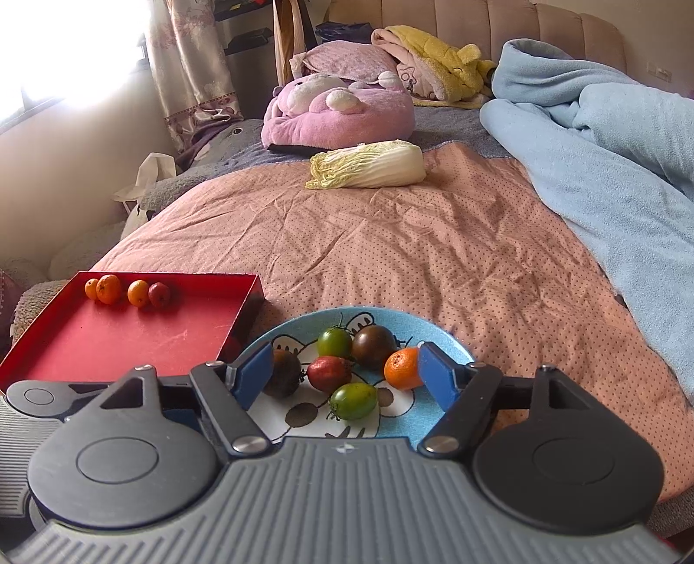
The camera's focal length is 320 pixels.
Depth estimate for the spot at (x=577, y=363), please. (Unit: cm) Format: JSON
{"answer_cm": 21.9}
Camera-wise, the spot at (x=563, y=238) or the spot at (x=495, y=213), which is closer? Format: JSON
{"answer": "spot at (x=563, y=238)"}
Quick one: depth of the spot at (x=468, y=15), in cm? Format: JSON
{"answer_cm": 130.4}
